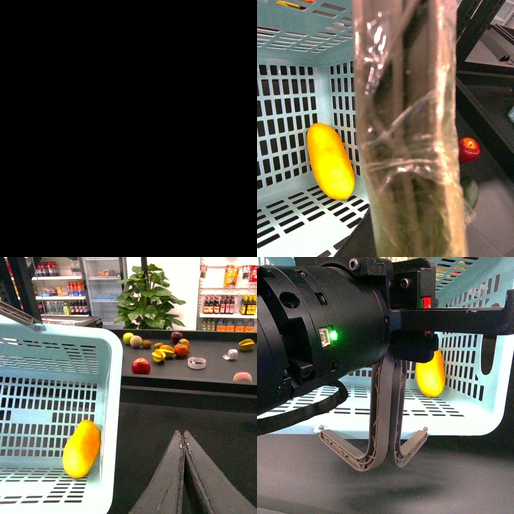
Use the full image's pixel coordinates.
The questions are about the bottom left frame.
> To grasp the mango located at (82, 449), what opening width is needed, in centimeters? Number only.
6.4
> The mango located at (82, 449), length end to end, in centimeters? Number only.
10.6
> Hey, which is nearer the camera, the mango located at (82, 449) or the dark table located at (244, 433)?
mango
